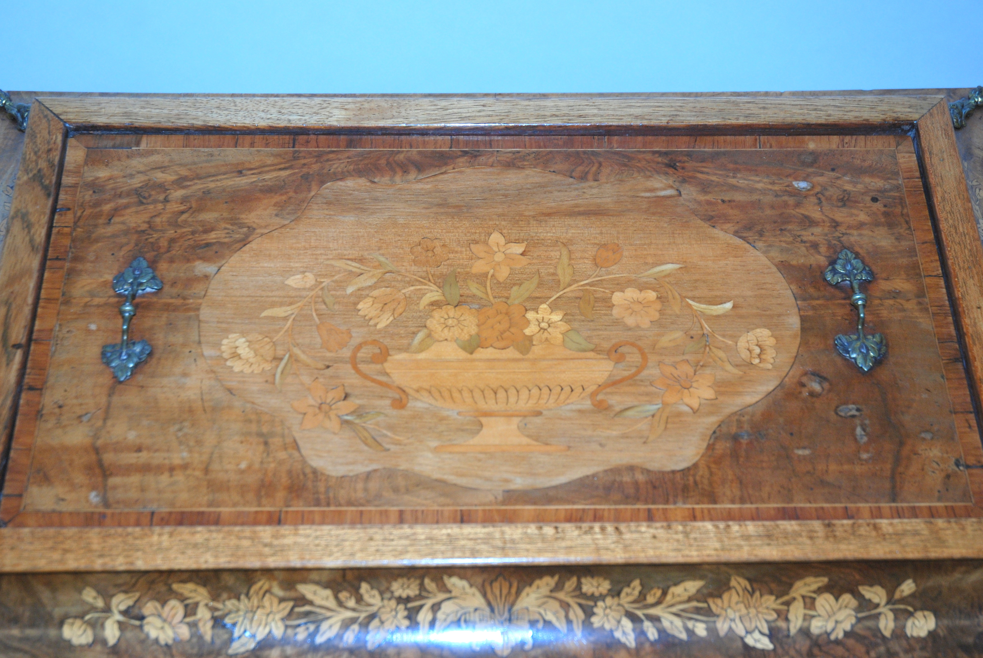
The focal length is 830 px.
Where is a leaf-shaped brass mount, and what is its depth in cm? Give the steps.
Position in the image: (131, 289)
Opposite edges: (120, 381), (141, 256)
Span in the image = √((141 − 120)² + (381 − 256)²) = 127 px
Actual span ≈ 6.2 cm
Depth = focal length × actual span ÷ span in the image = 830 × 6.2 ÷ 127 = 40.5 cm
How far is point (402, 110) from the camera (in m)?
0.446
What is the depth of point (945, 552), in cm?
37.2
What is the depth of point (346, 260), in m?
0.422
